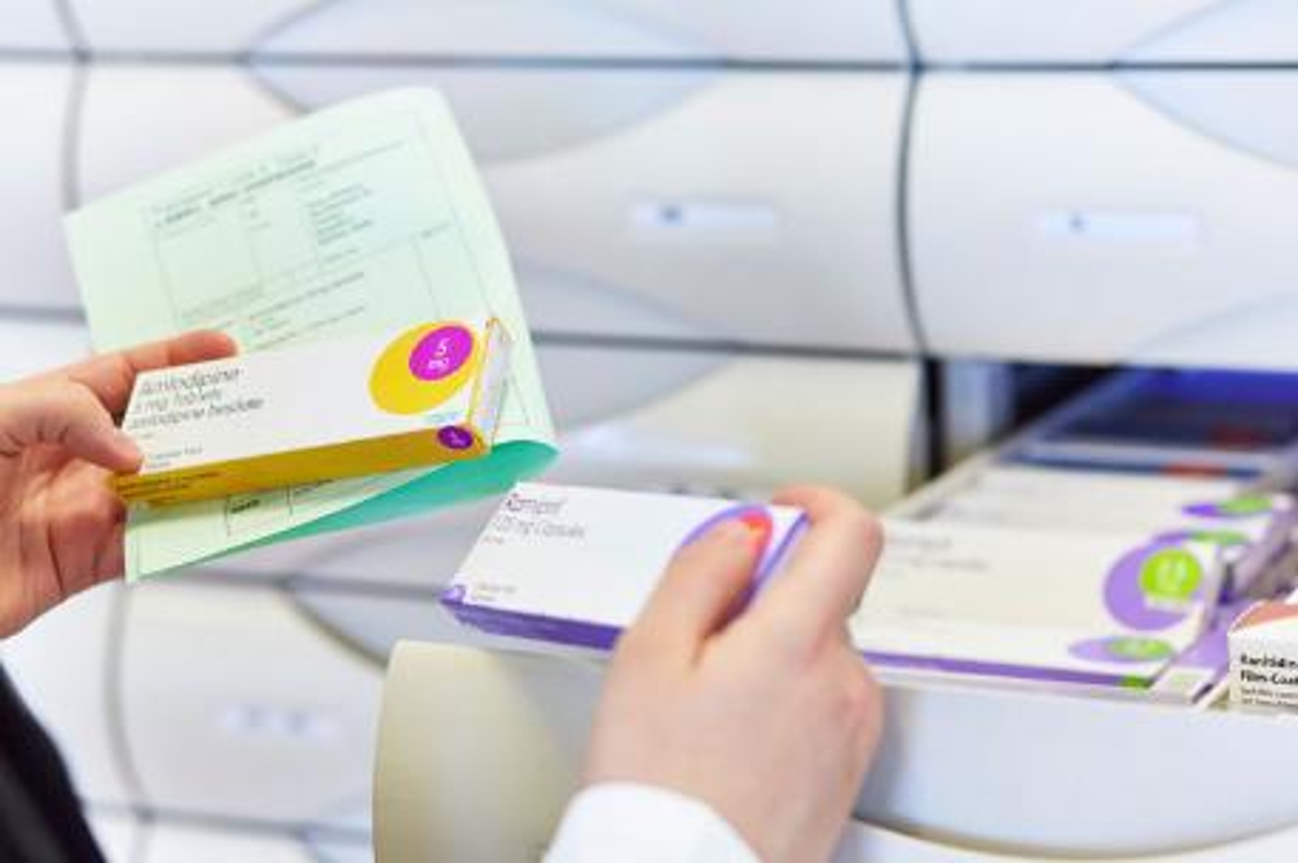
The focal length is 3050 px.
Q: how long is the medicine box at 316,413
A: 5.0 inches.
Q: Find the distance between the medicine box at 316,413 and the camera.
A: 37.8 inches.
